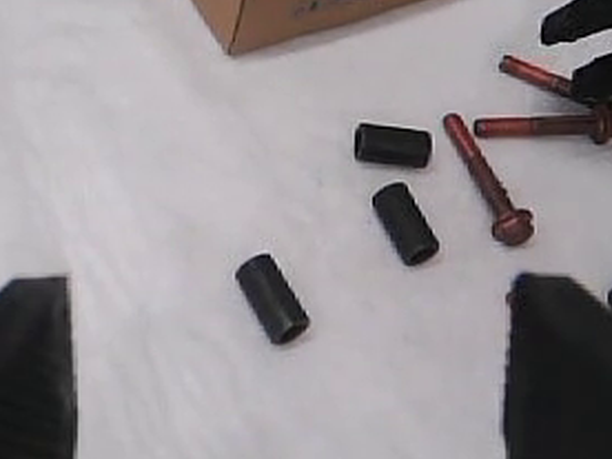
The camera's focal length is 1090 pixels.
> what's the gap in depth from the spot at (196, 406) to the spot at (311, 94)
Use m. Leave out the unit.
0.092
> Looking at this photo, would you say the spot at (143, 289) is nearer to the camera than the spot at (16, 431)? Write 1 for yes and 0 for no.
0
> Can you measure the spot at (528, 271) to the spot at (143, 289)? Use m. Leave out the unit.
0.170
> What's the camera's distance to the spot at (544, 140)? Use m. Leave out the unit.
0.534
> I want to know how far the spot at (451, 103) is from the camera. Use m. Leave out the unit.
0.534
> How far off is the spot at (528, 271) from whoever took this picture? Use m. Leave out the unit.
0.492
